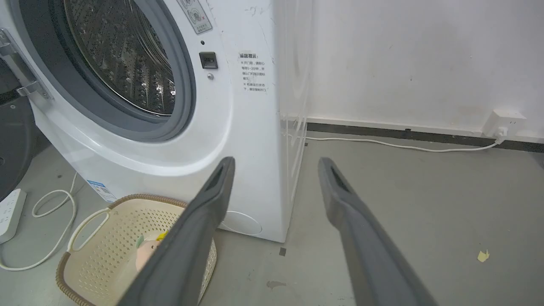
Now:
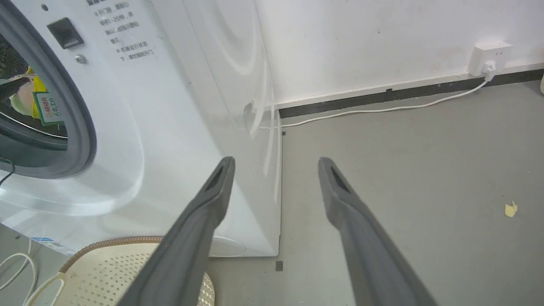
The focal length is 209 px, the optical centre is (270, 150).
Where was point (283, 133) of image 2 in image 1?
[305, 144]
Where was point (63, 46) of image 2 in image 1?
[203, 66]
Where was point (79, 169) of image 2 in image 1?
[163, 140]
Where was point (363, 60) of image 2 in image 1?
[392, 99]
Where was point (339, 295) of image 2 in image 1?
[326, 285]
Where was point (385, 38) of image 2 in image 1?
[415, 85]
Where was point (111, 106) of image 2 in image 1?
[215, 107]
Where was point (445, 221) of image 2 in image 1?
[425, 251]
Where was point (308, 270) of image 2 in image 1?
[306, 260]
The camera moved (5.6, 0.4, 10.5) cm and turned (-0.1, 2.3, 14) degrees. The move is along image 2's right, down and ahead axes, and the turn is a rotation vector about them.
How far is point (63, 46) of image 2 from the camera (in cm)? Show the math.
Match in image 1: (203, 66)
Lens distortion: too large to triangulate
Depth ≈ 17.6 cm
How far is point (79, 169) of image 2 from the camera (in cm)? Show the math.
Match in image 1: (163, 140)
Lens distortion: too large to triangulate
Depth ≈ 30.4 cm
